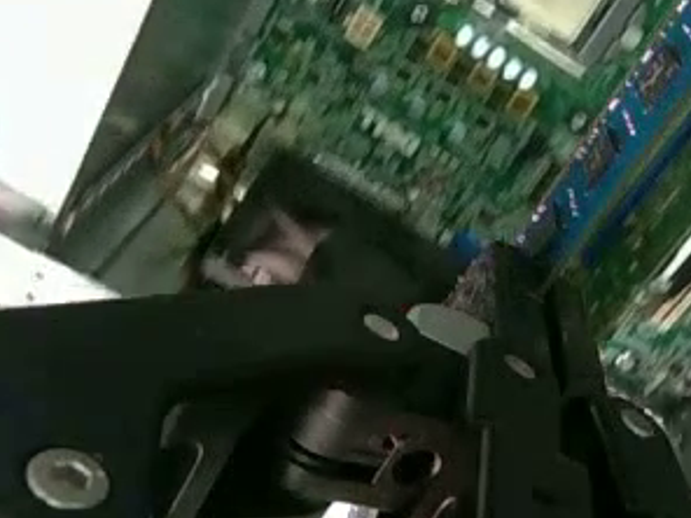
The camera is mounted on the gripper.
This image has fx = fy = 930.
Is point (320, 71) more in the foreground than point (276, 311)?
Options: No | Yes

No

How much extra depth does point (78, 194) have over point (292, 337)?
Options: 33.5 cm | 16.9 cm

16.9 cm

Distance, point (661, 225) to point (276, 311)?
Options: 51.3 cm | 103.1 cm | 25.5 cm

25.5 cm

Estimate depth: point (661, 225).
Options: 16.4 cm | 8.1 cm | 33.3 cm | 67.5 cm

33.3 cm

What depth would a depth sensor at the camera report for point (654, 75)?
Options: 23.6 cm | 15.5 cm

15.5 cm

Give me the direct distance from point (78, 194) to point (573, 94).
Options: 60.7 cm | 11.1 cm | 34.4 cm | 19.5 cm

19.5 cm

